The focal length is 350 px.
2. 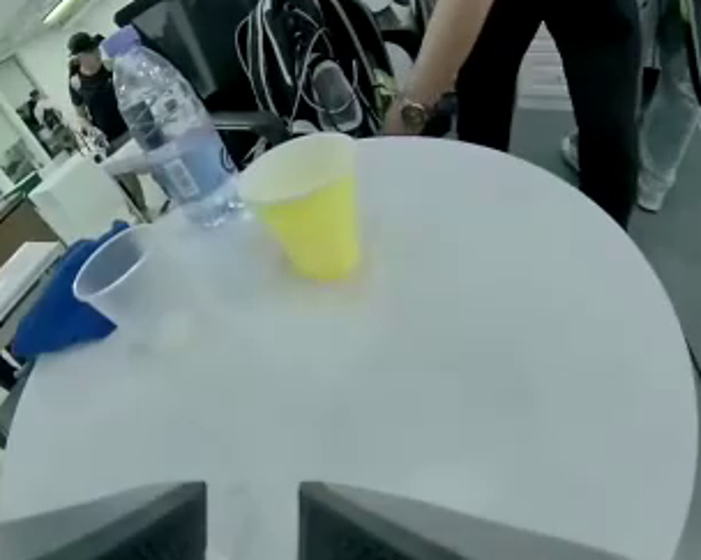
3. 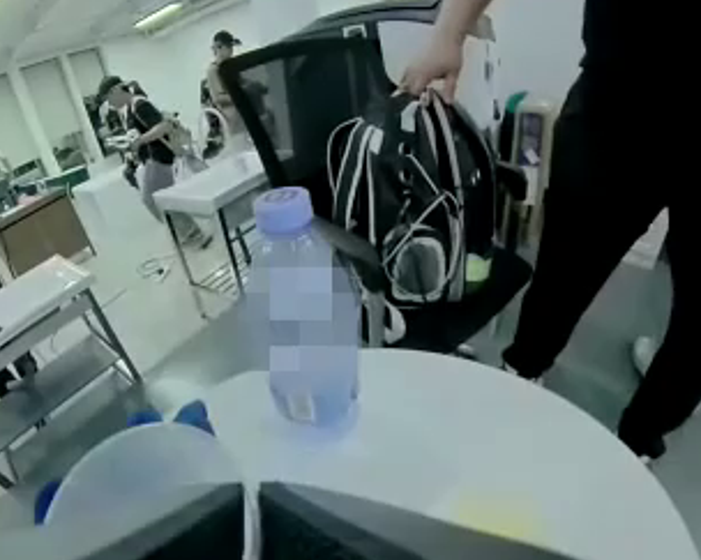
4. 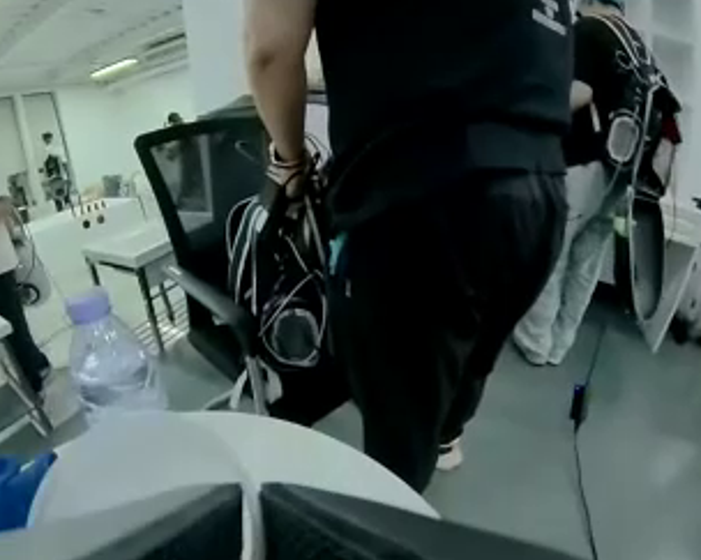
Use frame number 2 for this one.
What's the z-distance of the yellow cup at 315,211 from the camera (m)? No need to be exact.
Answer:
0.19
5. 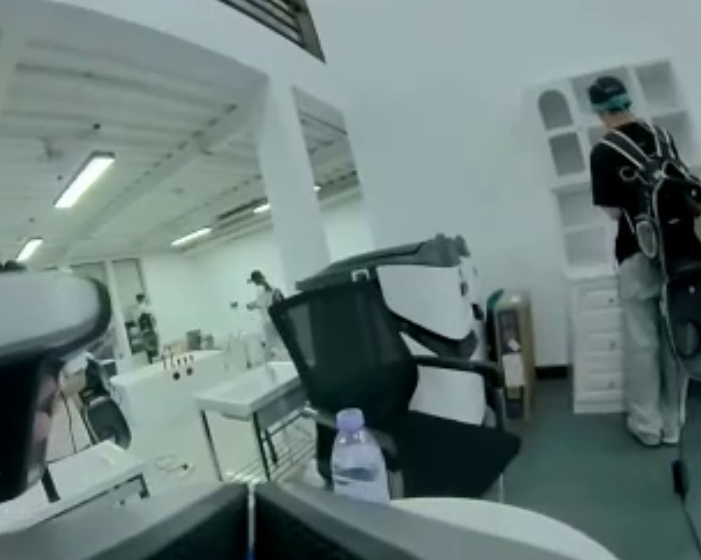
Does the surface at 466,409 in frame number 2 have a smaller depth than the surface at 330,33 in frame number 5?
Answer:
yes
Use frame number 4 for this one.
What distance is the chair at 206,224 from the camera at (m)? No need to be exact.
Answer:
0.82
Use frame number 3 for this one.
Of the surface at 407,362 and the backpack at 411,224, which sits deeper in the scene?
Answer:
backpack at 411,224
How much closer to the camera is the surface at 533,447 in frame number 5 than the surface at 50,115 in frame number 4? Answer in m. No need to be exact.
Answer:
2.30
